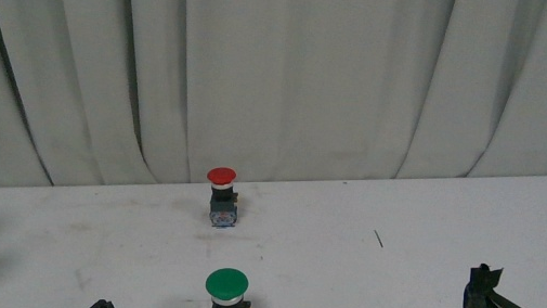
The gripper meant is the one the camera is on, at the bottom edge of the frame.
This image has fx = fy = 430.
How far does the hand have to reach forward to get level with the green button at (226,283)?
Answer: Something like 8.7 in.
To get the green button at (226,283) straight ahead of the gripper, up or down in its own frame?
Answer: It's down.
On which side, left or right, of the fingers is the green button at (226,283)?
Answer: Left, that's it.
